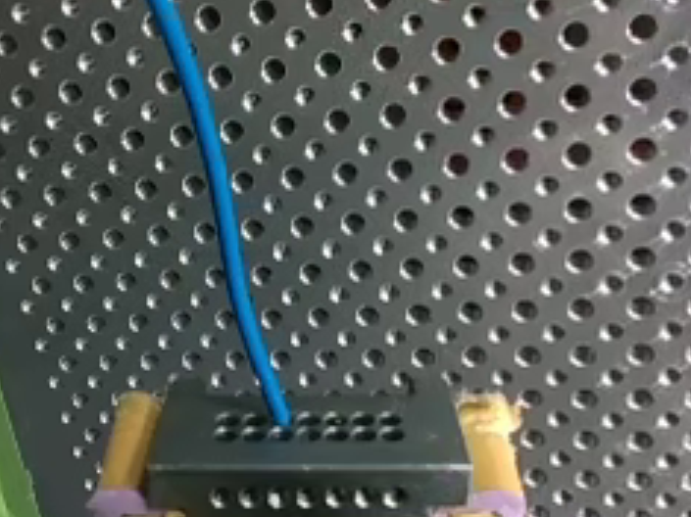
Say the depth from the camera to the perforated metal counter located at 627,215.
12.3 inches from the camera.
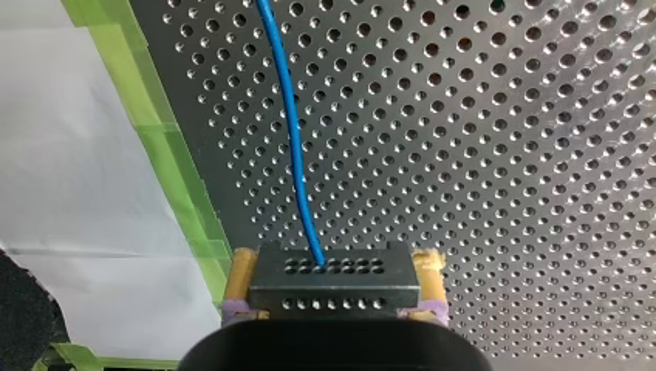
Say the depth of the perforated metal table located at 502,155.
13.3 inches from the camera.
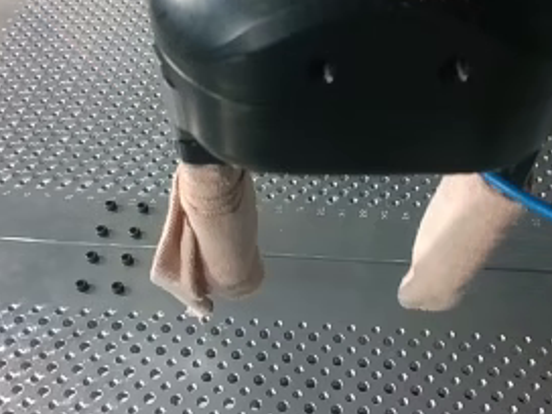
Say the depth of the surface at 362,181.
23.8 inches from the camera.
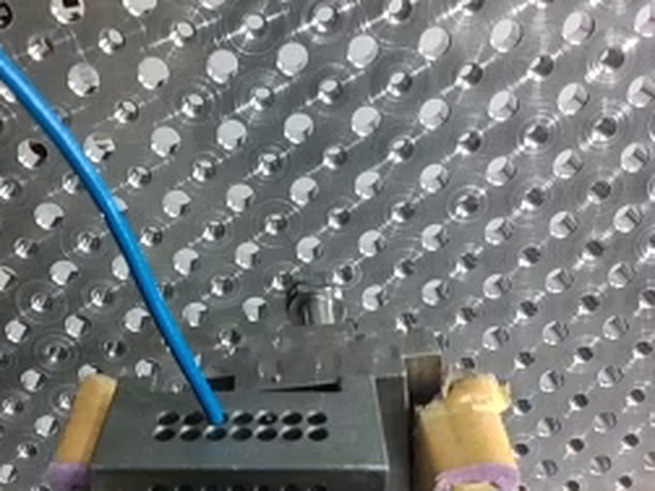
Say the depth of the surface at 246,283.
10.1 inches from the camera.
